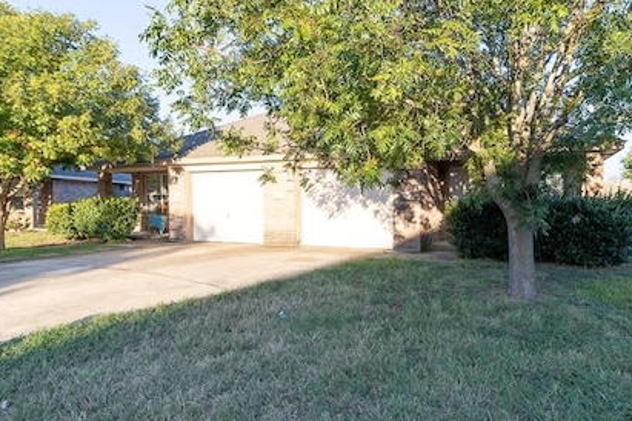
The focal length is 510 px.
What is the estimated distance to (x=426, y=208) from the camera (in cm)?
1252

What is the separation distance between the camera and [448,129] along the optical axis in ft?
15.2

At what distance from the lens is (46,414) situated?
3634mm

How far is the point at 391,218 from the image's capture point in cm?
1266

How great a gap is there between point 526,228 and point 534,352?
7.63 feet

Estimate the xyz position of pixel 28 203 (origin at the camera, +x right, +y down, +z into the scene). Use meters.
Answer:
(-12.33, -0.29, 22.58)

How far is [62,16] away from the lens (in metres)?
14.0

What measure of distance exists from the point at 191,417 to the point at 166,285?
5141mm

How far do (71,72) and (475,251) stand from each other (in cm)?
1048

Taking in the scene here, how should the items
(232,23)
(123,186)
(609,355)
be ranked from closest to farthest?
(609,355) → (232,23) → (123,186)

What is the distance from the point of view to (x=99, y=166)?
17168mm

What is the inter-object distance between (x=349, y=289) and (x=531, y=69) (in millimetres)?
3801

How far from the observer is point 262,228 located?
14371mm

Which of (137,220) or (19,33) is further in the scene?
(137,220)

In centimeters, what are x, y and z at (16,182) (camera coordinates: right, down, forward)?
(-805, -76, 1416)

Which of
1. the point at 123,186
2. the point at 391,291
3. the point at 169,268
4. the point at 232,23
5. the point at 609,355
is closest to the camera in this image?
the point at 609,355

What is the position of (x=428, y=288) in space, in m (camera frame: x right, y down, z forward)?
(1.68, 1.16, 7.43)

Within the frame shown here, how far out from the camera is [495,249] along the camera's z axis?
33.0ft

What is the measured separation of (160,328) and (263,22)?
343cm

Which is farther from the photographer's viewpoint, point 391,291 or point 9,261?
point 9,261

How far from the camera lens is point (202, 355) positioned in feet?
15.6

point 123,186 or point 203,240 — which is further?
point 123,186

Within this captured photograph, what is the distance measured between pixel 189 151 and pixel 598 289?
1230 cm
